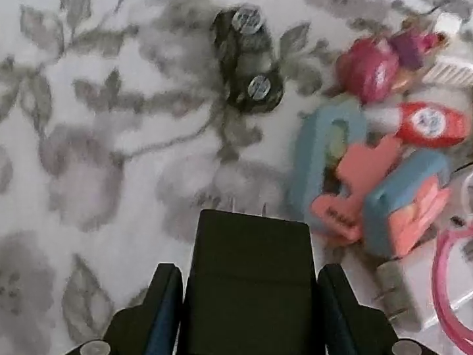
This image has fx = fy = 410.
Which of the black plug adapter or the black toy car would a wiper moving upward from the image's bottom border reach sooner?
Answer: the black plug adapter
To wedge a folded napkin into the gap between the white charger and the black toy car, which side of the white charger should it go against, from the camera's view: right or left?
Answer: left
If the screen darkens row by row starting at the bottom, which of the white charger or the black toy car goes dark first?
Answer: the white charger
If the white charger and the black toy car swapped places, which one would move leftward in the picture, the white charger or the black toy car?
Answer: the white charger
